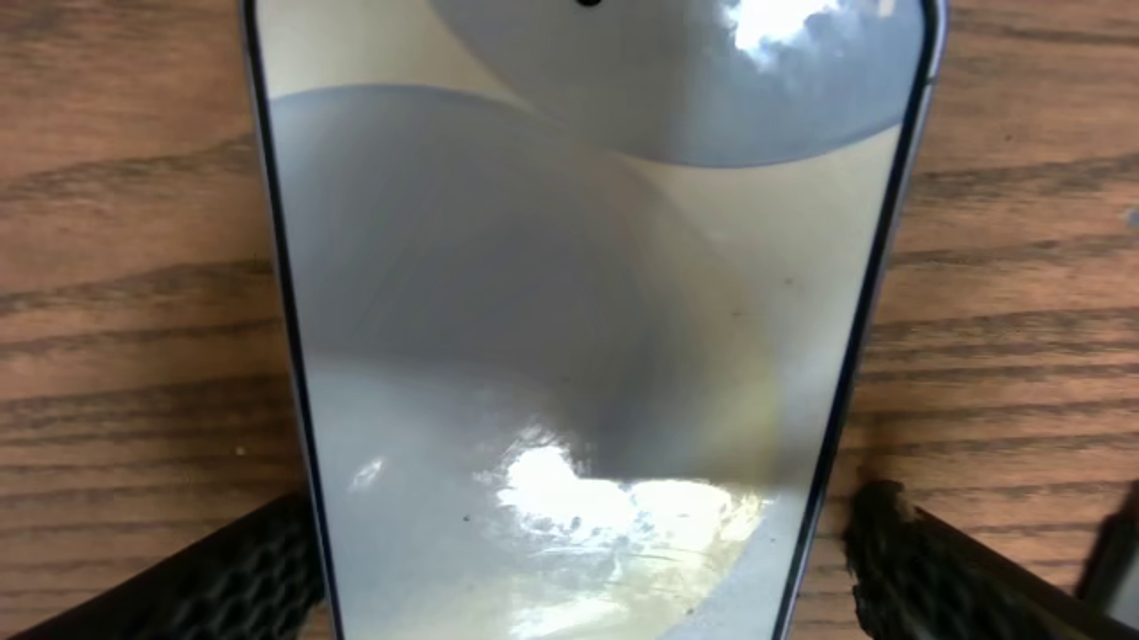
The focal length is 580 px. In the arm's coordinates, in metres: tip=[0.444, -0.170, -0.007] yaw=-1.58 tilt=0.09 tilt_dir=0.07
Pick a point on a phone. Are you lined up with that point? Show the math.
Phone: at (588, 178)
Where the gripper would land: (565, 525)
Offset right in the image ≈ 0.002 m
Offset up in the image ≈ 0.057 m
Image right, in the arm's axes = (cos(yaw), sin(yaw)) = (cos(-1.58), sin(-1.58)) = (-0.009, -1.000)
Image up, in the arm's axes = (-sin(yaw), cos(yaw)) = (1.000, -0.009)
Move = offset right × image right + offset up × image up = 0.002 × (-0.009, -1.000) + 0.057 × (1.000, -0.009) = (0.057, -0.003) m
Goal = tip + move = (0.444, -0.170) + (0.057, -0.003) = (0.501, -0.173) m
Length of the move = √(0.057² + (-0.003)²) = 0.057 m
Lined up (within 0.02 m)? 0.057 ≥ 0.02, so no
